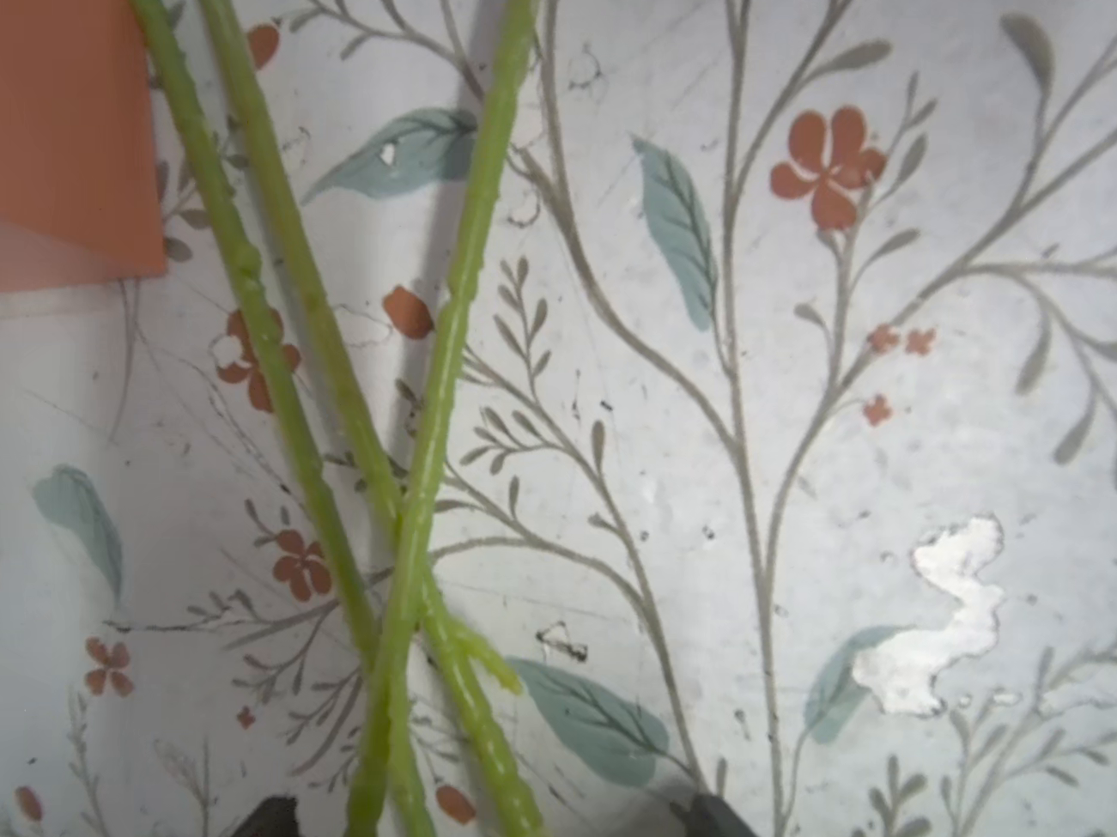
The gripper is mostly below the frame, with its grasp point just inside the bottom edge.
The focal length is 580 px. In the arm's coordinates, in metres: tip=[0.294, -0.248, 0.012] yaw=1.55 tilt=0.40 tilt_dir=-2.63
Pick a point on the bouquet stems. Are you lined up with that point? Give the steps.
Bouquet stems: at (415, 560)
Spot straight below the gripper: (511, 809)
Error right in the picture: about -0.017 m
Error up in the picture: about 0.040 m
Picture right, in the arm's axes = (cos(yaw), sin(yaw)) = (cos(1.55), sin(1.55)) = (0.021, 1.000)
Picture up, in the arm's axes = (-sin(yaw), cos(yaw)) = (-1.000, 0.021)
Move = error right * picture right + error up * picture up = -0.017 * (0.021, 1.000) + 0.040 * (-1.000, 0.021) = (-0.040, -0.016) m
Goal = tip + move = (0.294, -0.248) + (-0.040, -0.016) = (0.254, -0.264) m
Length of the move = sqrt((-0.040)^2 + (-0.016)^2) = 0.043 m
Lined up (within 0.02 m)? 0.043 >= 0.02, so no
